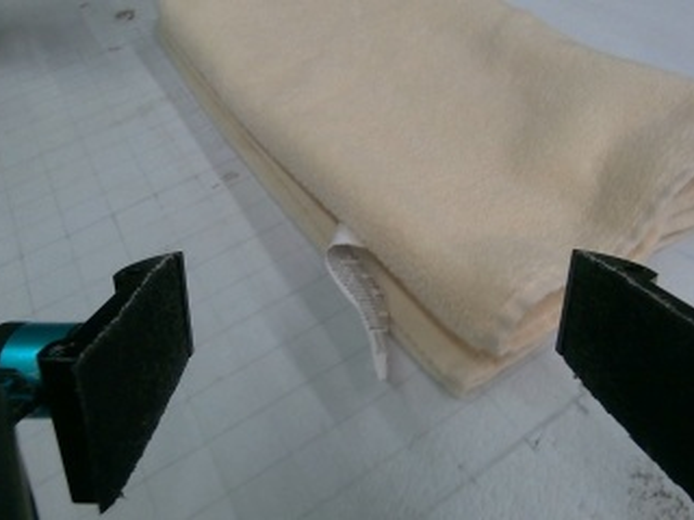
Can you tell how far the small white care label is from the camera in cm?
About 17.7 cm
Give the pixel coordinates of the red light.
This photo doesn't show any red light.
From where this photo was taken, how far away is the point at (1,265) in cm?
About 22.4 cm
